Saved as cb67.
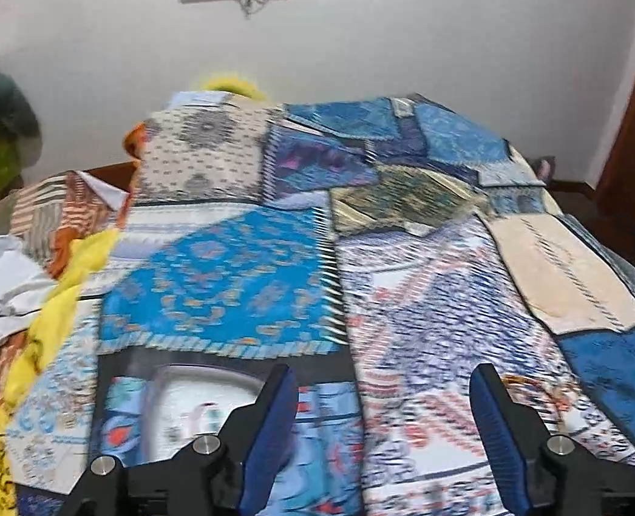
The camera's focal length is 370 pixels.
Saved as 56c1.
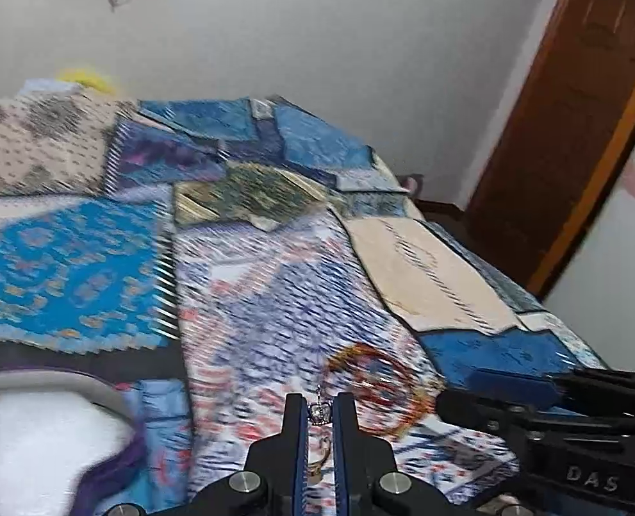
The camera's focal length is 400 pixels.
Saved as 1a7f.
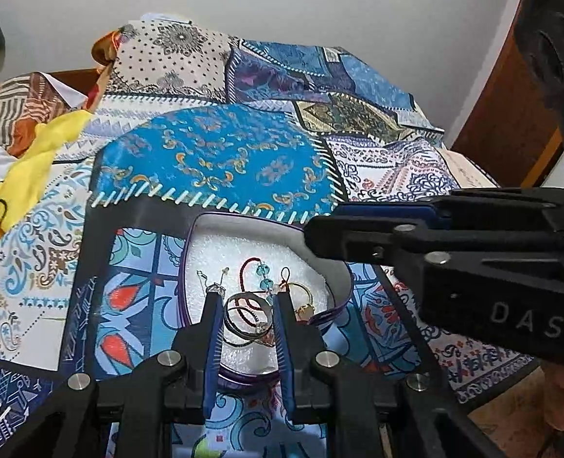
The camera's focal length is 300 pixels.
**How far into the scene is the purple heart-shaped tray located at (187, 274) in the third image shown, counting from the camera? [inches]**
Measured from the camera, the purple heart-shaped tray located at (187, 274) in the third image shown is 5.9 in away.

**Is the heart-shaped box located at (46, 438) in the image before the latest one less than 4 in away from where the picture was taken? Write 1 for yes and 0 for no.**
0

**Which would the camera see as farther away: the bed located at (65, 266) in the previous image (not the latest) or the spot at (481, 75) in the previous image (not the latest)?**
Given the bed located at (65, 266) in the previous image (not the latest) and the spot at (481, 75) in the previous image (not the latest), the farther one from the lens is the spot at (481, 75) in the previous image (not the latest).

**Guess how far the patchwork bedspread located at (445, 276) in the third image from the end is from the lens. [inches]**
The distance between the lens and the patchwork bedspread located at (445, 276) in the third image from the end is 12.1 in.

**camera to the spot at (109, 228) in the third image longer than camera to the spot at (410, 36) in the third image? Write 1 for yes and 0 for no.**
0

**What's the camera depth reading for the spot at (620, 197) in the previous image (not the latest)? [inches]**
The depth at the spot at (620, 197) in the previous image (not the latest) is 38.5 in.

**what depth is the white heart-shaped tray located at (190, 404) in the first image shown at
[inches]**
The white heart-shaped tray located at (190, 404) in the first image shown is at a depth of 8.8 in.

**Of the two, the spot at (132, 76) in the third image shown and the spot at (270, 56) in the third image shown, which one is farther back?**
Seen from the camera, of the spot at (132, 76) in the third image shown and the spot at (270, 56) in the third image shown the further one is the spot at (270, 56) in the third image shown.

